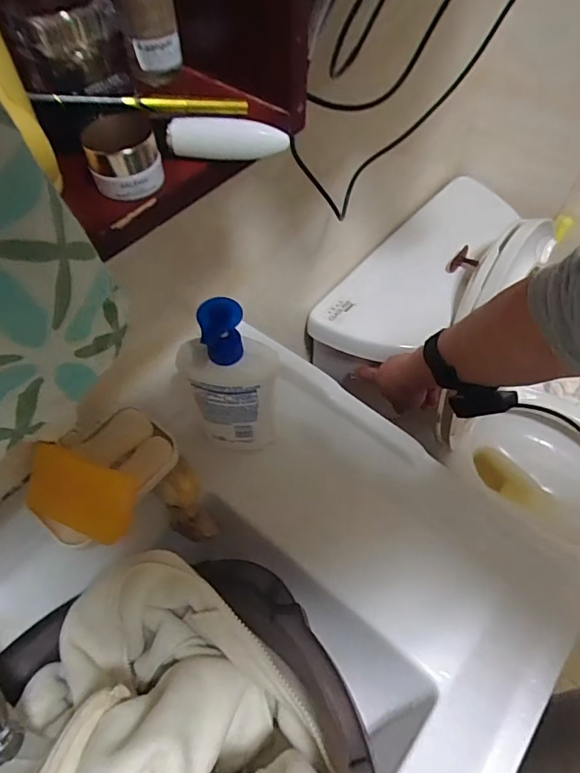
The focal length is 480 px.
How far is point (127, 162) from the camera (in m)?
0.228
